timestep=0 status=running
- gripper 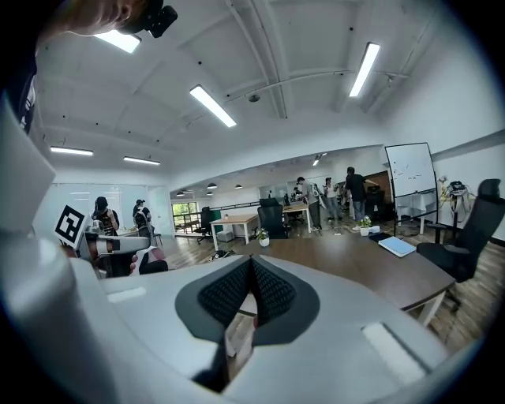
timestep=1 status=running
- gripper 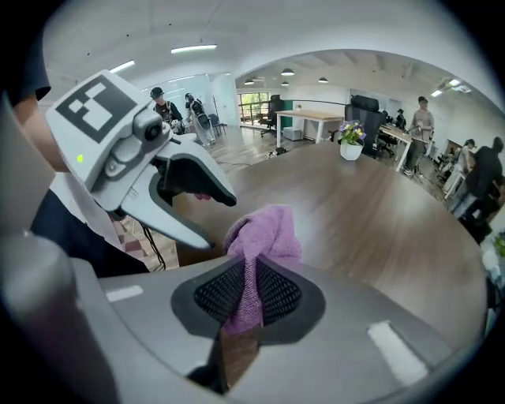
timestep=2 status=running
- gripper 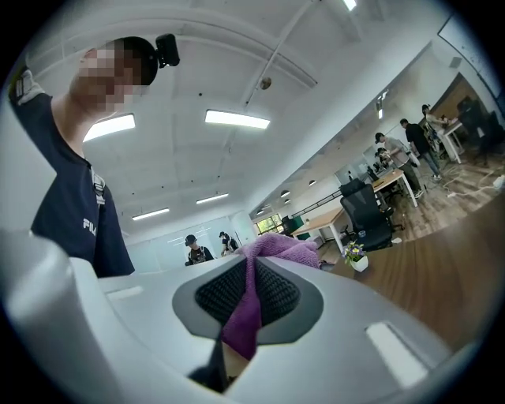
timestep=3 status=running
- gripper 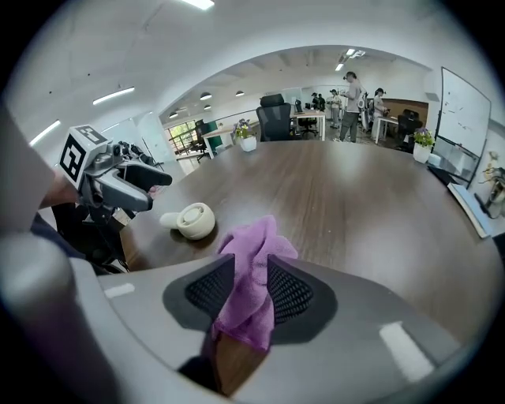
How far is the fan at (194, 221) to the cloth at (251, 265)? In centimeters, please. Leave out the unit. 13
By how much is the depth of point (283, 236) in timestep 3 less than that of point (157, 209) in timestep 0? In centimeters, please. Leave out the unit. 462
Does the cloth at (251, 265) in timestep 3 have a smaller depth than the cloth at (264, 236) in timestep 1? no
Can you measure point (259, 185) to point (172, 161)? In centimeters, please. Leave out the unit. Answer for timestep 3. 585
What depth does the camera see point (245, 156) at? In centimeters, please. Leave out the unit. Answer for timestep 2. 426
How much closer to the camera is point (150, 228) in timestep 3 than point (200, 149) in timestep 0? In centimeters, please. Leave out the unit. 395
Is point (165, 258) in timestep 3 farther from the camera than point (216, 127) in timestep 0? no
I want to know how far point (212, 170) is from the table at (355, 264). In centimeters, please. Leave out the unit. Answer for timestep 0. 430
